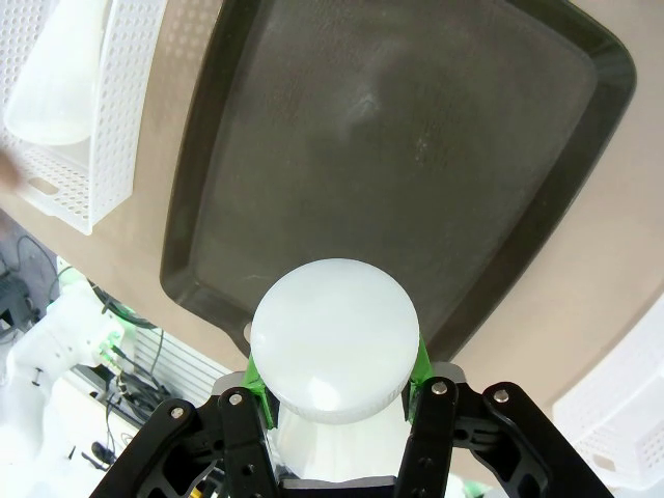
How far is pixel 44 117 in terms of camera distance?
24.1 centimetres

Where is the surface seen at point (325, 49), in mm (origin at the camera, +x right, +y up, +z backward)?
(-6, 147, -240)

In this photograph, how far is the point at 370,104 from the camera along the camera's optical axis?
0.828 ft

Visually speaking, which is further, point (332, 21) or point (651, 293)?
point (651, 293)

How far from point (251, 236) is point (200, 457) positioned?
251 mm

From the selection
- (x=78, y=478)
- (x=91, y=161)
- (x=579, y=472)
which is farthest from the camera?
(x=78, y=478)

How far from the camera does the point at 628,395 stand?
23.9 cm

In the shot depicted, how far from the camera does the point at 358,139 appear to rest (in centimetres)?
26.7

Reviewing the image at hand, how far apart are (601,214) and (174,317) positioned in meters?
0.457

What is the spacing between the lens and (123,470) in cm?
7.2

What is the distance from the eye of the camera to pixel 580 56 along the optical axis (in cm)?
19.2

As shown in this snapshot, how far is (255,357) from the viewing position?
0.108 m

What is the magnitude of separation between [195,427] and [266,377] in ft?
0.088

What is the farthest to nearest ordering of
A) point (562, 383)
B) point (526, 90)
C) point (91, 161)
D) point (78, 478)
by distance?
point (78, 478)
point (562, 383)
point (91, 161)
point (526, 90)

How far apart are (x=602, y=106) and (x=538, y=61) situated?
0.179ft

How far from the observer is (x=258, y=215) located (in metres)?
0.320

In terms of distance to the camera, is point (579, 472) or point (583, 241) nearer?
point (579, 472)

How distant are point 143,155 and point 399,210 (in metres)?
0.245

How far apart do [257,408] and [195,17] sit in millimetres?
295

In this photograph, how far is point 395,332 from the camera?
0.356 feet

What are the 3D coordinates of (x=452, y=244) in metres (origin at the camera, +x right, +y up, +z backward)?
(0.095, 0.010, -0.288)

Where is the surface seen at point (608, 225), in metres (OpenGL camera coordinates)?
(0.224, 0.025, -0.248)

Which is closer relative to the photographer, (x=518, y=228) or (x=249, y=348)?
(x=518, y=228)
